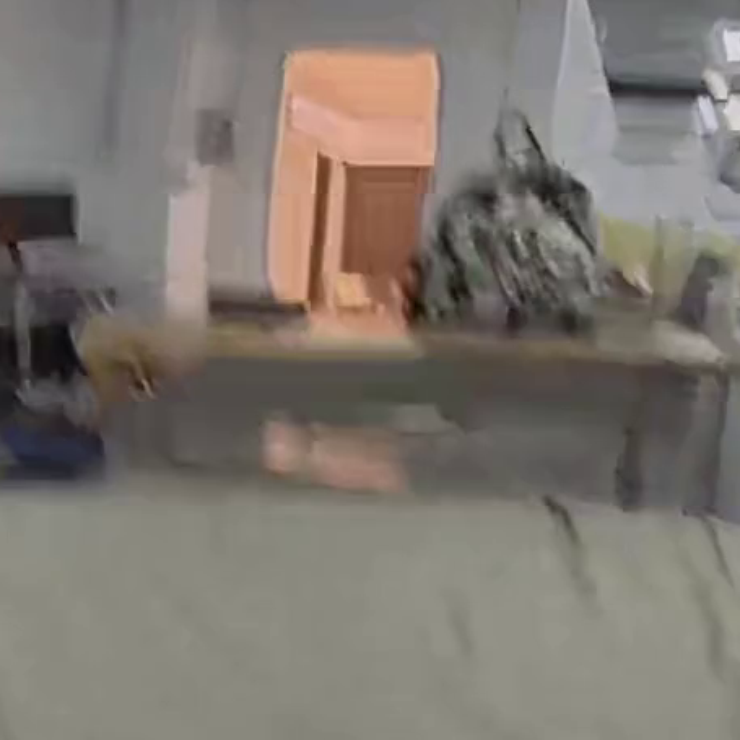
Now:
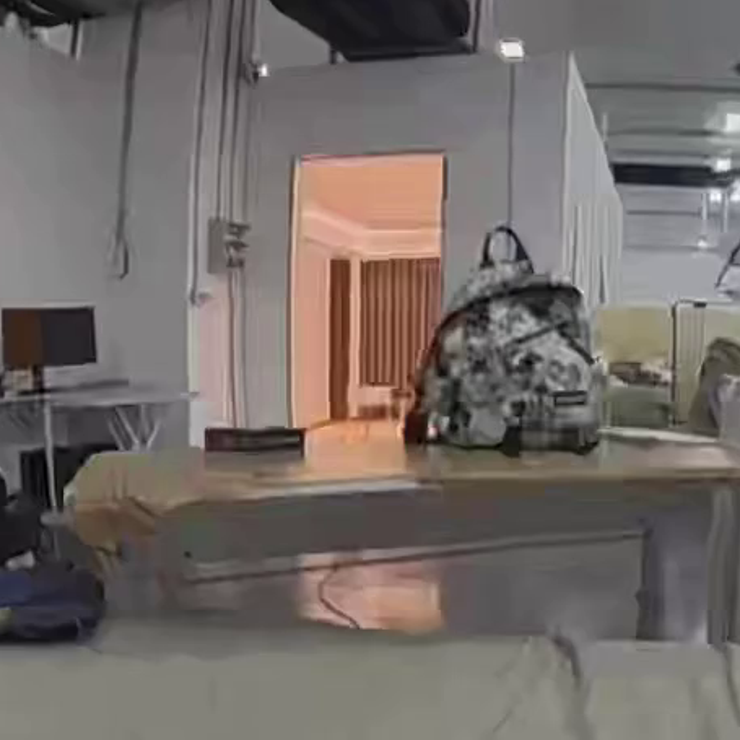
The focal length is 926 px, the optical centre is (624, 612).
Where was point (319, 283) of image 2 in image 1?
[303, 178]
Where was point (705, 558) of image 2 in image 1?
[686, 445]
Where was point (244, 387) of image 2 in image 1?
[220, 275]
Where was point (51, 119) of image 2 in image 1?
[45, 5]
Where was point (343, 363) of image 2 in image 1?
[320, 258]
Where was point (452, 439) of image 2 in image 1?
[453, 317]
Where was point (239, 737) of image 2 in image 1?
[250, 569]
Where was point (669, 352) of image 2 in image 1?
[651, 262]
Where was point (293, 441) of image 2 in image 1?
[294, 310]
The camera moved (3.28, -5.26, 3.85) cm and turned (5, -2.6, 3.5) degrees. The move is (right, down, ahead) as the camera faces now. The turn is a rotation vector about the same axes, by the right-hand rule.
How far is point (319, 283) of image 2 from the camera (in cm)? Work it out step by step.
In image 1: (303, 178)
Lens distortion: too large to triangulate
Depth ≈ 661.3 cm
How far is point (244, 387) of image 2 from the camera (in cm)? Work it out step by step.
In image 1: (220, 275)
Lens distortion: too large to triangulate
Depth ≈ 623.0 cm
